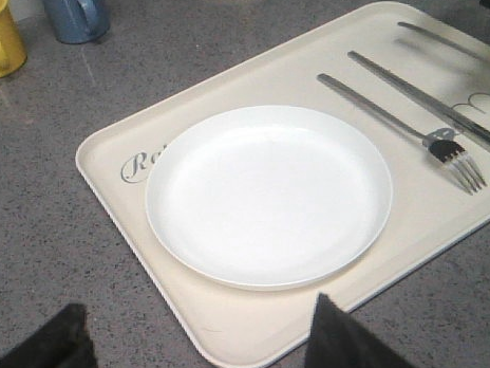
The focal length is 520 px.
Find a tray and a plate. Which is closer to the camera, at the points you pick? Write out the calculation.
Tray: at (241, 330), depth ≈ 33.8 cm
Plate: at (269, 196), depth ≈ 40.6 cm
Depths: 33.8 < 40.6
Answer: tray
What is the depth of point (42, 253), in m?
0.40
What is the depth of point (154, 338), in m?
0.34
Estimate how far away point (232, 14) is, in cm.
59.7
